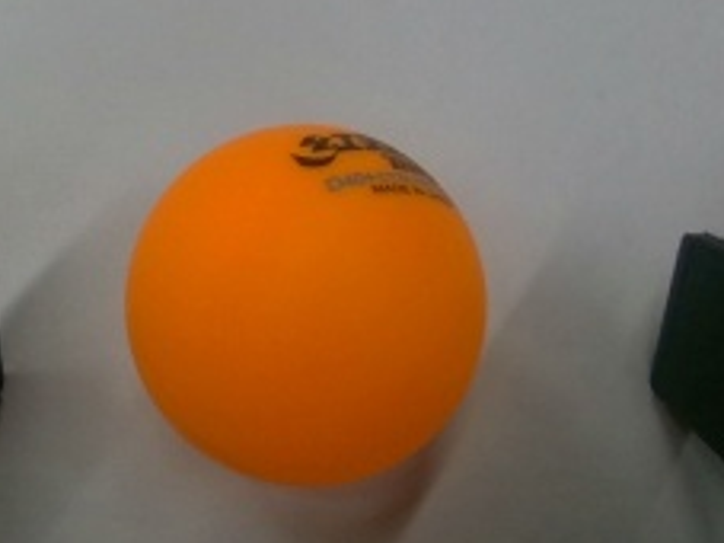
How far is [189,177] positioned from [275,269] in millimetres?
16

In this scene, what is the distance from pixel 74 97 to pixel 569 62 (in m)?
0.084

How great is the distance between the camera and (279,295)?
2.55 inches

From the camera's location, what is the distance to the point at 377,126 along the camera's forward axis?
0.373 feet

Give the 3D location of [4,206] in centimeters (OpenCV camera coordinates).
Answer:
(-5.5, -1.0, 9.9)

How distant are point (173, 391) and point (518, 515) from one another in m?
0.048

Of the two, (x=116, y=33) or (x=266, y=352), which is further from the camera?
(x=116, y=33)

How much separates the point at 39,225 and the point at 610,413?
8.6 cm

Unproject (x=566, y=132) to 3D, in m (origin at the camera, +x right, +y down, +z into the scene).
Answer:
(0.032, -0.023, 0.118)

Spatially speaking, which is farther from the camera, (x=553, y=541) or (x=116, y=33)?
(x=116, y=33)

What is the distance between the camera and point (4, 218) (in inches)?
3.88

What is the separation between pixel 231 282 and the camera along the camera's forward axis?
65 millimetres

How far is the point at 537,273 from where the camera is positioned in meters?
0.107

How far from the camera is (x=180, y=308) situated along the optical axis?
6.8 cm

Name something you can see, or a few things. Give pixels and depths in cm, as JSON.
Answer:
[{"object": "orange ball", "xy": [307, 305], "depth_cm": 6.5}]

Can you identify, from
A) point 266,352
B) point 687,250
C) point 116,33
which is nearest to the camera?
point 266,352

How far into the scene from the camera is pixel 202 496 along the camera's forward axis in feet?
0.287

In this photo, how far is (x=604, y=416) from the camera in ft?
0.327
